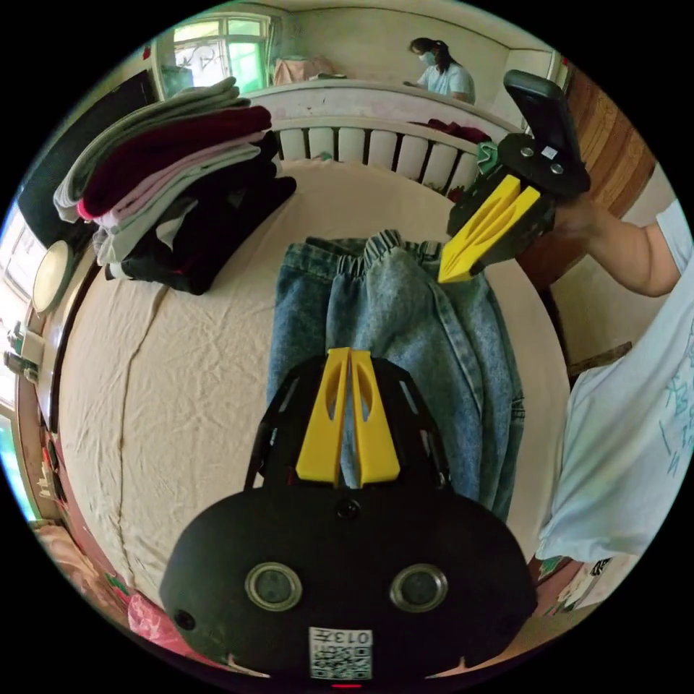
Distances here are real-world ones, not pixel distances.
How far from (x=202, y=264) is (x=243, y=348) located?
180 millimetres

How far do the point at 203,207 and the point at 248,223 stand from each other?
0.368 ft

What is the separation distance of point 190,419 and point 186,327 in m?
0.165

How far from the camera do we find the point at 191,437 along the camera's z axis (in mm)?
244

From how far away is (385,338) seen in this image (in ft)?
0.793

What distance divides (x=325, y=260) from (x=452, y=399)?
0.902 feet

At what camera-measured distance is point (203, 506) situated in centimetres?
20.9

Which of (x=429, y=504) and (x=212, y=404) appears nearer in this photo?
(x=429, y=504)

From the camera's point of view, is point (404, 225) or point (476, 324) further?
point (404, 225)

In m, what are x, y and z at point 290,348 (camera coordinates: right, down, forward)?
(-0.073, -0.005, 0.242)

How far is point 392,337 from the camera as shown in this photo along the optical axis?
244mm

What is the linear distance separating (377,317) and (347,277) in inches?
3.30

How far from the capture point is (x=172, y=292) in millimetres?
317

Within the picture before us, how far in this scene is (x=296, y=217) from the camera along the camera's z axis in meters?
0.388

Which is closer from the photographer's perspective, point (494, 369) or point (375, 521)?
point (375, 521)

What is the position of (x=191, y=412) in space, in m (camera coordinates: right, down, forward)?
(-0.251, 0.094, 0.256)

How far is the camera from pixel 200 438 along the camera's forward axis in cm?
24.5

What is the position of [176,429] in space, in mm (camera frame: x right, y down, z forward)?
(-283, 124, 244)

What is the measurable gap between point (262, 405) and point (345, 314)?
17.2 centimetres

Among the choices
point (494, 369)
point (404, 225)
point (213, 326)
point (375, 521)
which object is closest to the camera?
point (375, 521)

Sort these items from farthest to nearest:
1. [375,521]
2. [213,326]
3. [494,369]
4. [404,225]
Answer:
[404,225]
[213,326]
[494,369]
[375,521]

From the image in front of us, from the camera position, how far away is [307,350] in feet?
0.809

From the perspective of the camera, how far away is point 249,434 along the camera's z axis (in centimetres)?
25.5
